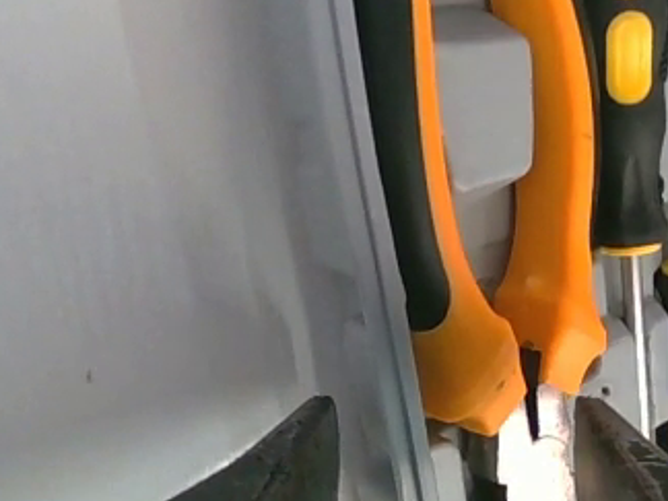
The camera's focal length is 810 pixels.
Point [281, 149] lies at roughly 15.0 centimeters from the camera.
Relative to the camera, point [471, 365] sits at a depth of 14.4 centimeters.
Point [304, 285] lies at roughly 15.3 centimeters from the camera.
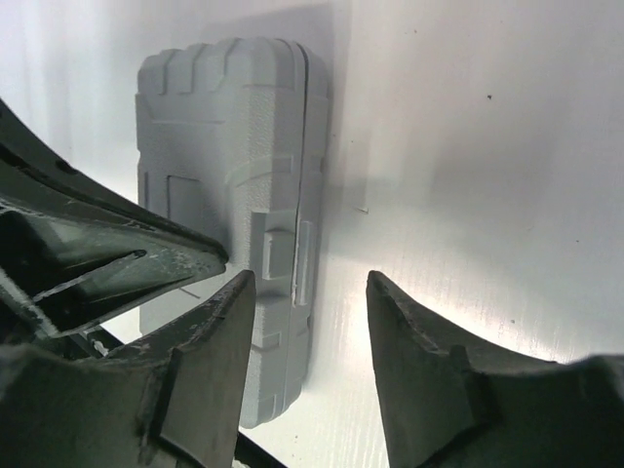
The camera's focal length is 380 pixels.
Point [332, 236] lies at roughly 20.4 centimeters from the camera.
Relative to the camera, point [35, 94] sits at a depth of 46.8 centimeters.
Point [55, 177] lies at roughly 15.4 centimeters from the camera.
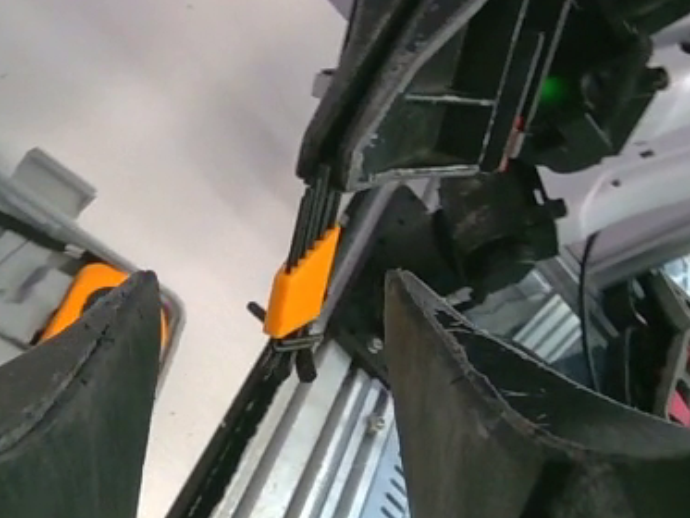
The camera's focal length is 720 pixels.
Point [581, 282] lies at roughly 79.9 centimeters from the camera.
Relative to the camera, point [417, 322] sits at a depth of 11.6 centimeters.
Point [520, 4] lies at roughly 22.6 centimeters from the camera.
